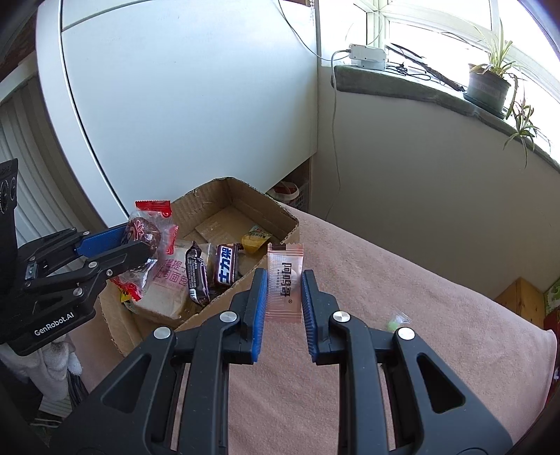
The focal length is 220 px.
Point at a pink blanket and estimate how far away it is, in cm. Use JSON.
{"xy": [438, 315], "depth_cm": 20.1}
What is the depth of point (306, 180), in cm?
82.3
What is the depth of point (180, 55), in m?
0.24
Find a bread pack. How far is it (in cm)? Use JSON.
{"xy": [168, 284], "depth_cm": 21.7}
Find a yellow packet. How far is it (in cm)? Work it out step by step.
Pixel: (256, 240)
Opposite edges: (243, 249), (264, 230)
Apparent span = sqrt((264 - 243)**2 + (249 - 230)**2) = 28 px
Actual span ~ 3.9 cm
Distance = focal length * actual span / apparent span = 220 * 3.9 / 28 = 30.6 cm
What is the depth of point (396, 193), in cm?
60.9
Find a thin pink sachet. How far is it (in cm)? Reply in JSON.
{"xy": [284, 280], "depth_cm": 12.1}
